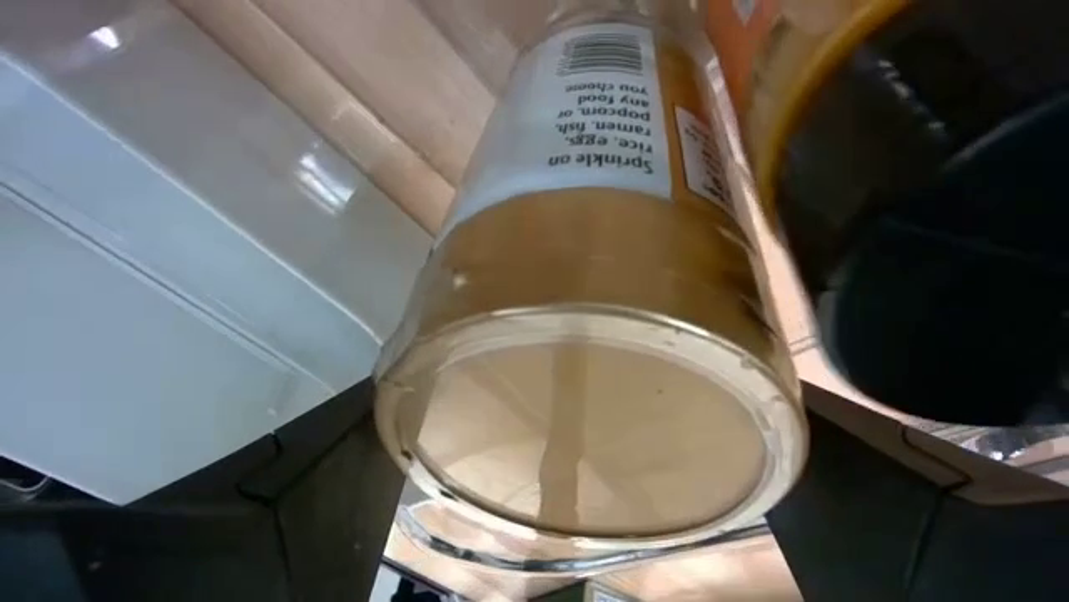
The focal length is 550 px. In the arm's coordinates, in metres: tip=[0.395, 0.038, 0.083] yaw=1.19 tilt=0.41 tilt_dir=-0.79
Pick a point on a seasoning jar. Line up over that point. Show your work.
Seasoning jar: pixel (588, 358)
Where the gripper would land: (584, 394)
Offset right in the picture ≈ 0.001 m
Offset up in the picture ≈ 0.035 m
Picture right, in the arm's axes = (cos(yaw), sin(yaw)) = (cos(1.19), sin(1.19)) = (0.372, 0.928)
Picture up, in the arm's axes = (-sin(yaw), cos(yaw)) = (-0.928, 0.372)
Move = offset right × picture right + offset up × picture up = 0.001 × (0.372, 0.928) + 0.035 × (-0.928, 0.372) = (-0.032, 0.014) m
New position = tip + move = (0.395, 0.038) + (-0.032, 0.014) = (0.363, 0.052) m
Length of the move = √((-0.032)² + 0.014²) = 0.035 m
Lined up before moving (within 0.02 m)? 0.035 ≥ 0.02, so no
